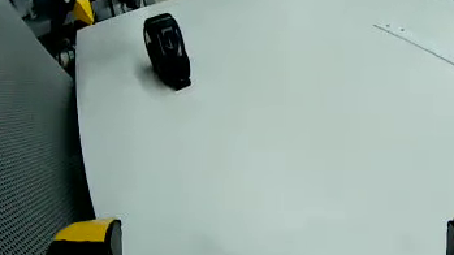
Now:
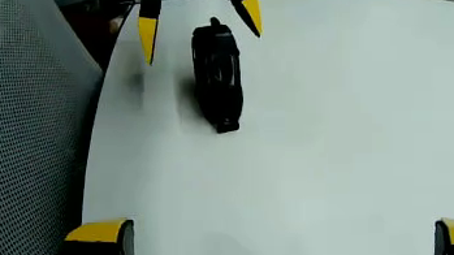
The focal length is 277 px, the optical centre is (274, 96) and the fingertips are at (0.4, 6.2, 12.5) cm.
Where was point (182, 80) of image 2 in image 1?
[141, 65]
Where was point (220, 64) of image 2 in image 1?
[169, 36]
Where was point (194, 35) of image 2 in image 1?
[144, 26]
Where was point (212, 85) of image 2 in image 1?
[166, 54]
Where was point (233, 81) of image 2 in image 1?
[180, 50]
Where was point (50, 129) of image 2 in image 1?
[40, 134]
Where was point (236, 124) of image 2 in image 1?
[189, 80]
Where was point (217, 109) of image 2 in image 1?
[172, 75]
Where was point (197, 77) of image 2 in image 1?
[151, 59]
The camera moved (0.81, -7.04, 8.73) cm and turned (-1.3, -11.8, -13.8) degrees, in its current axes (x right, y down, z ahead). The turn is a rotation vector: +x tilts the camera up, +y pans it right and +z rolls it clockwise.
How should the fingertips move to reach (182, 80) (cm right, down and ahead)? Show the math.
In image 1: (141, 65)
Lens distortion: too large to triangulate
Depth ≈ 34.8 cm
Right of the camera ≈ -12.0 cm
Down from the camera ≈ -2.1 cm
Offset = (right, down, depth) - fingertips = (-12.0, -2.1, 34.8) - (0.4, 6.2, 12.5) = (-12.4, -8.3, 22.3) cm
Would closing now pinch that exact spot? no
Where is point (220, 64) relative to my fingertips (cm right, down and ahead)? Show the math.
In image 1: (169, 36)
Lens distortion: too large to triangulate
Depth ≈ 27.3 cm
Right of the camera = (x - centre x) × depth / focal length = (220 - 274) × 27.3 / 277 = -5.3 cm
Down from the camera = (y - centre y) × depth / focal length = (64 - 96) × 27.3 / 277 = -3.2 cm
Offset = (right, down, depth) - fingertips = (-5.3, -3.2, 27.3) - (0.4, 6.2, 12.5) = (-5.7, -9.4, 14.8) cm
Would closing now pinch that exact spot? no
